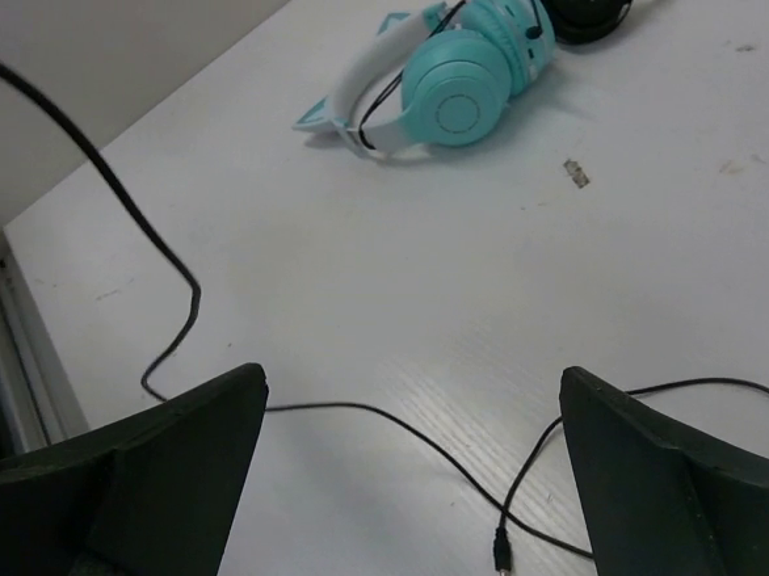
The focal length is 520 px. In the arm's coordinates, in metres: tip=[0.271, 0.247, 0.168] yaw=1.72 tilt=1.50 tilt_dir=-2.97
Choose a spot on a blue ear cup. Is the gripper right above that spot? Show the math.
Blue ear cup: at (458, 75)
Spot straight below the gripper: (510, 510)
Offset right in the picture: about 0.003 m
Offset up in the picture: about 0.280 m
Picture right, in the arm's axes = (cos(yaw), sin(yaw)) = (cos(1.72), sin(1.72)) = (-0.149, 0.989)
Picture up, in the arm's axes = (-sin(yaw), cos(yaw)) = (-0.989, -0.149)
Move = offset right * picture right + offset up * picture up = 0.003 * (-0.149, 0.989) + 0.280 * (-0.989, -0.149) = (-0.277, -0.039) m
Target = tip + move = (0.271, 0.247) + (-0.277, -0.039) = (-0.006, 0.208) m
Length of the move = sqrt((-0.277)^2 + (-0.039)^2) = 0.280 m
Lined up (within 0.02 m)? 0.280 >= 0.02, so no
